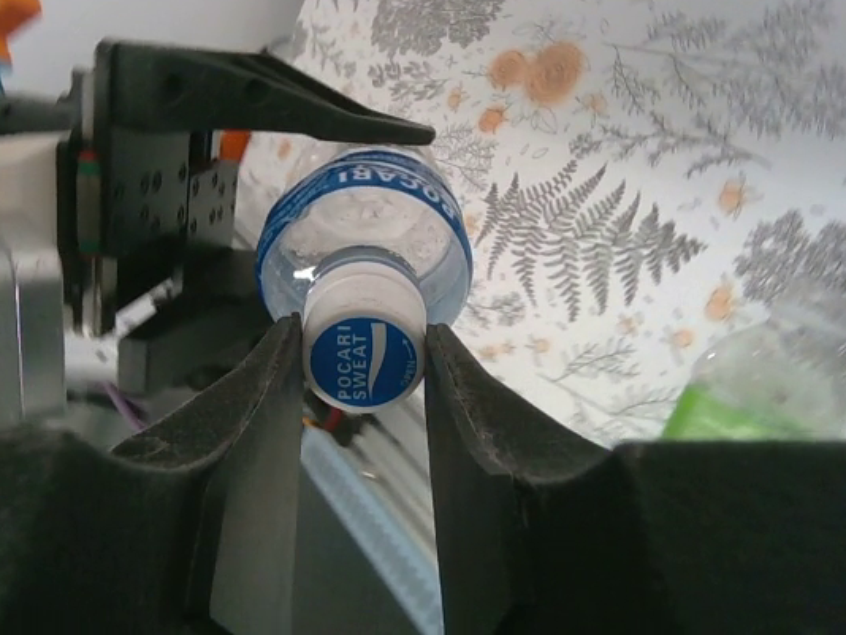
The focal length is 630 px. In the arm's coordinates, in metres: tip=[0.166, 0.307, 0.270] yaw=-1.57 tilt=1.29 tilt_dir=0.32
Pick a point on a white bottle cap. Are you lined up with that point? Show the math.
White bottle cap: pixel (360, 352)
Going straight down, the gripper lands at: (706, 381)
Error right in the picture ≈ 0.006 m, ignoring height (the point only appears left of the landing spot because of the viewpoint)
Error up in the picture ≈ -0.006 m, ignoring height (the point only appears above the landing spot because of the viewpoint)
Picture right, in the arm's axes = (cos(yaw), sin(yaw)) = (cos(-1.57), sin(-1.57)) = (0.001, -1.000)
Picture up, in the arm's axes = (-sin(yaw), cos(yaw)) = (1.000, 0.001)
Move = error right × picture right + error up × picture up = 0.006 × (0.001, -1.000) + (-0.006) × (1.000, 0.001) = (-0.006, -0.006) m
Target = tip + move = (0.166, 0.307) + (-0.006, -0.006) = (0.160, 0.301) m
Length of the move = √((-0.006)² + (-0.006)²) = 0.008 m
Lined up (within 0.02 m)? 0.008 < 0.02, so yes
